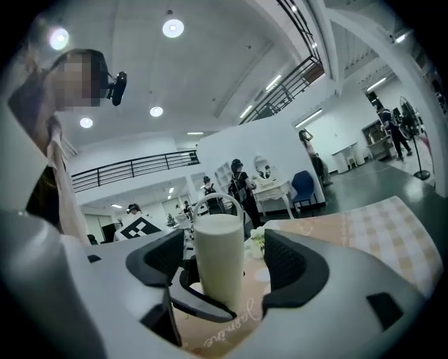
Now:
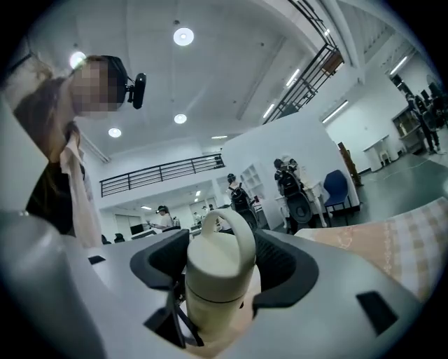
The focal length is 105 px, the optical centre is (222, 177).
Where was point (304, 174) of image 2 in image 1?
[275, 173]
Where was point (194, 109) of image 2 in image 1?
[172, 103]
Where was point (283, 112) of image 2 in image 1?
[260, 114]
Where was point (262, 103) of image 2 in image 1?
[241, 103]
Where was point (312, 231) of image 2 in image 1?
[278, 222]
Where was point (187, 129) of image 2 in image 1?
[162, 123]
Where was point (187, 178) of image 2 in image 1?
[160, 174]
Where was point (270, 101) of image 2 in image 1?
[248, 102]
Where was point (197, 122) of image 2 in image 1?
[174, 116]
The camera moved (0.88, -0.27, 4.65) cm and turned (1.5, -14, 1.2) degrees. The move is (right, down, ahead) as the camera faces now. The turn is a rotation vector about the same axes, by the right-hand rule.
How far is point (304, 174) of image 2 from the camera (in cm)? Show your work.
Same point in image 1: (275, 173)
Lens distortion: too large to triangulate
Estimated depth ≈ 185.6 cm
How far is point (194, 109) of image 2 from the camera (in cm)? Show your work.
Same point in image 1: (172, 103)
Lens distortion: too large to triangulate
Estimated depth ≈ 475.0 cm
